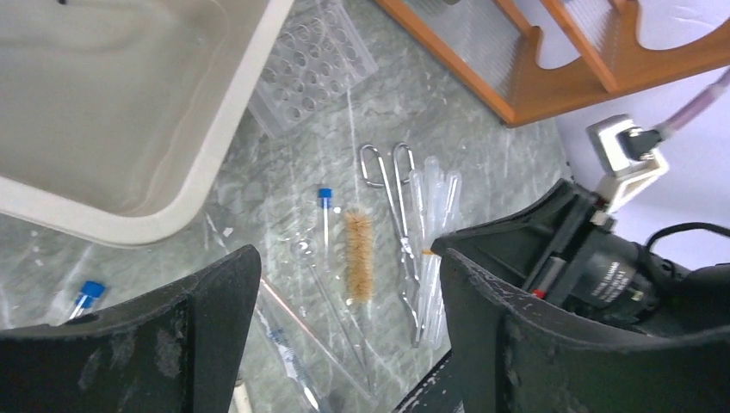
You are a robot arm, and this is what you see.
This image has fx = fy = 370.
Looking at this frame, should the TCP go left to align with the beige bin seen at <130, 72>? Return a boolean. True
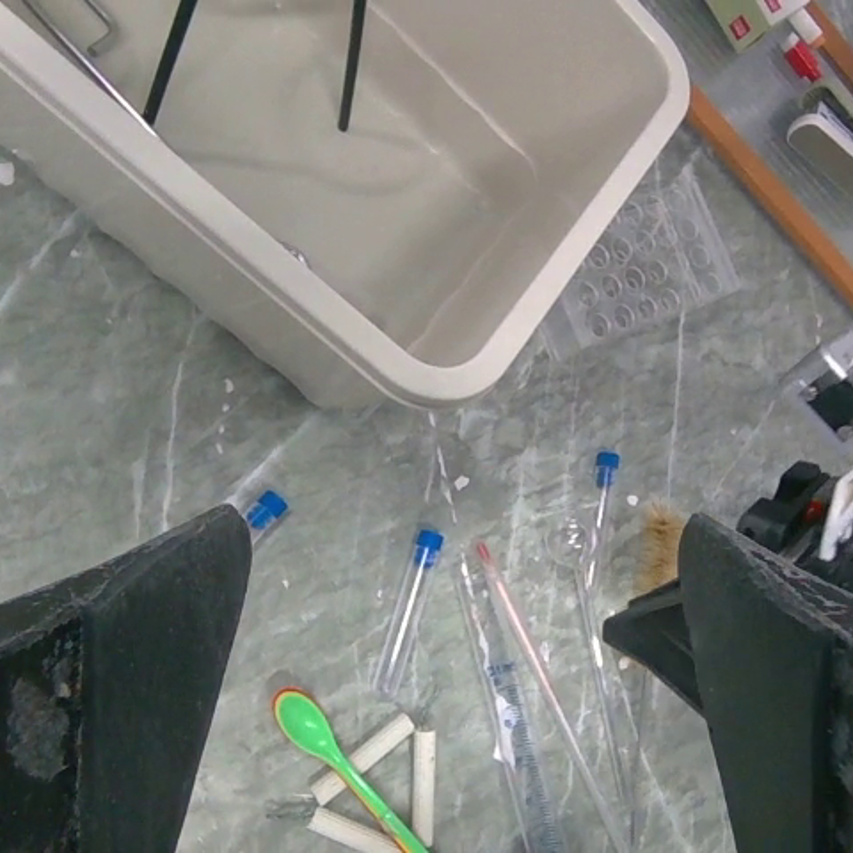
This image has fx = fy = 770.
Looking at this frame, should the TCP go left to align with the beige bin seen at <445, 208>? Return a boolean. True
